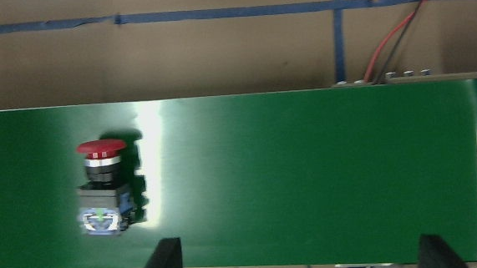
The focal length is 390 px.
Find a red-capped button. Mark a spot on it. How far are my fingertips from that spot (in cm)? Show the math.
Where the fingertips would meet: at (297, 245), depth ~ 16.0 cm
Red-capped button: at (103, 149), depth ~ 33.2 cm
Forward = object depth - fingertip depth = 33.2 - 16.0 = 17.2 cm
Right of the fingertips ~ -15.3 cm
Down from the fingertips ~ -2.0 cm
Distance = sqrt(forward**2 + right**2 + down**2) = sqrt(17.2**2 + (-15.3)**2 + (-2.0)**2) = 23.1 cm
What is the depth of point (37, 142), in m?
0.356
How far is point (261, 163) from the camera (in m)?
0.335
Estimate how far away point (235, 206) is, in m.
0.337
